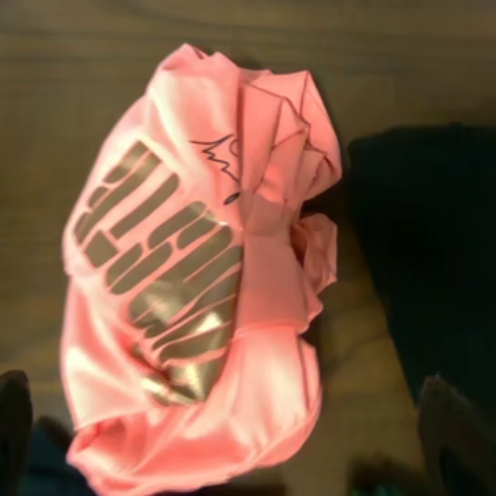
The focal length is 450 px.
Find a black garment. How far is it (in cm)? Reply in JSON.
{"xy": [495, 208], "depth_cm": 21.4}
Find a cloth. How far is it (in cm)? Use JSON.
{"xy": [201, 261], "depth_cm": 21.2}
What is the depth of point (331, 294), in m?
0.25
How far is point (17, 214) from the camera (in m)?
0.28
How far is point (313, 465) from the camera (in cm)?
22.4
